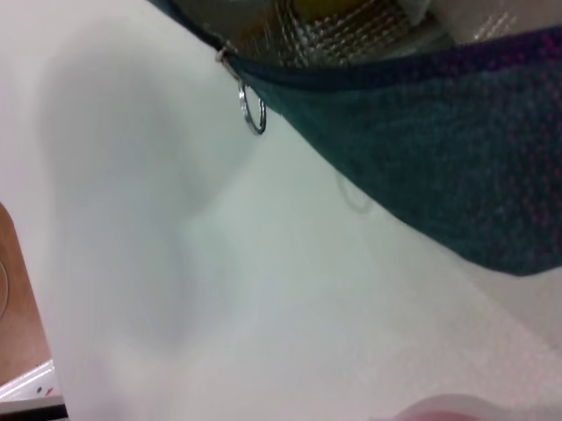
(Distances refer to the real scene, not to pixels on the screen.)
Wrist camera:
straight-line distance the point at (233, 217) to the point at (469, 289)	4.6 inches.
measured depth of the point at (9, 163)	12.6 inches.
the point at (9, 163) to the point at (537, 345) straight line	11.7 inches.
